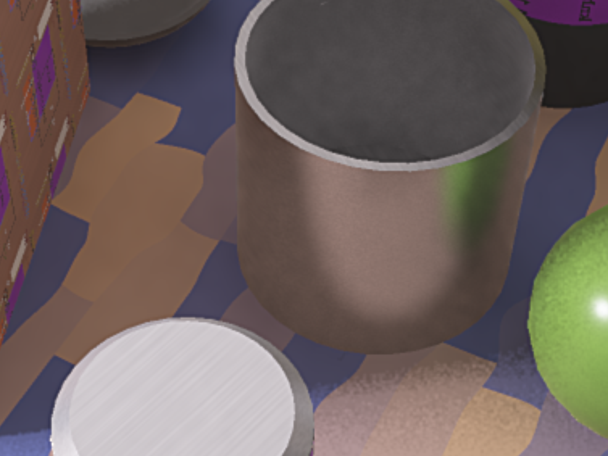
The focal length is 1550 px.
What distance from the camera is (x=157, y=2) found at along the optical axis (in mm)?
584

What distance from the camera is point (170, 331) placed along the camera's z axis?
12.63 inches

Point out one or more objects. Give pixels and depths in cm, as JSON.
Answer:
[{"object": "mug", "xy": [381, 100], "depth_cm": 52.1}]

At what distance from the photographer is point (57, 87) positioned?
0.510 metres

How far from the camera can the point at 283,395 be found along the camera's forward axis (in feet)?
1.020

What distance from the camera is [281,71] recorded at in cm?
49.2

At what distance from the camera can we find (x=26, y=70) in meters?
0.470
